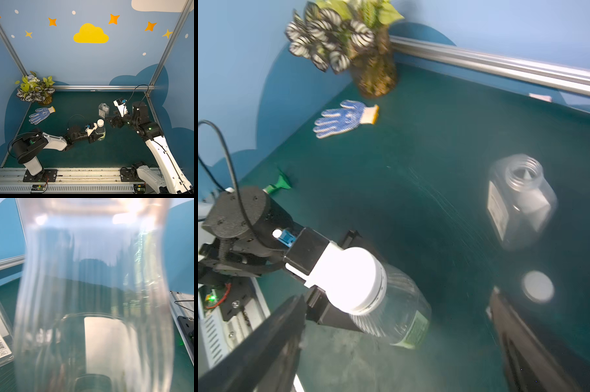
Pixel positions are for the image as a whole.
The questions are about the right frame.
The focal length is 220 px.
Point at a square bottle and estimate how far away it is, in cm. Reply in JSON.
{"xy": [520, 200], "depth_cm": 27.0}
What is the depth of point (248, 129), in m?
0.68
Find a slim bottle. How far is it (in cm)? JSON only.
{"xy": [403, 318], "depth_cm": 18.5}
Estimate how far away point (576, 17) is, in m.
0.40
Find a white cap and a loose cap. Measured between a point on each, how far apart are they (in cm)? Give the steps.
White cap: at (355, 282), depth ≈ 14.7 cm
Loose cap: at (538, 287), depth ≈ 32.8 cm
Difference in the image plane ≈ 25.5 cm
Depth difference = 32.8 − 14.7 = 18.1 cm
Straight-line distance = √(difference in the image plane² + depth difference²) = √(25.5² + 18.1²) = 31.3 cm
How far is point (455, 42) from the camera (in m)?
0.62
